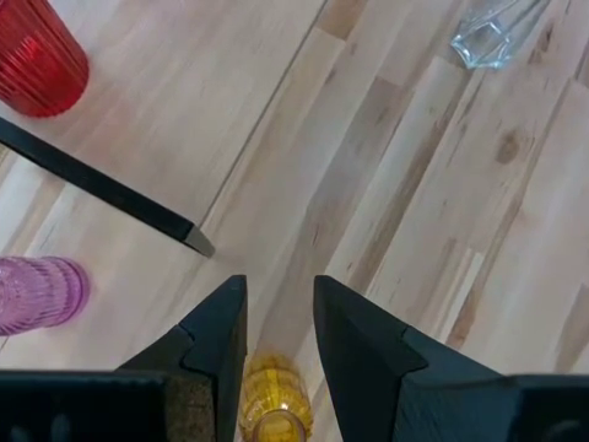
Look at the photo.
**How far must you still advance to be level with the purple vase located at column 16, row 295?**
6.1 inches

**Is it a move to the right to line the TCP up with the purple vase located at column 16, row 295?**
no

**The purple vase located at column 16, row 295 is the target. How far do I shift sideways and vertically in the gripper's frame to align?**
left 7.1 inches / down 3.6 inches

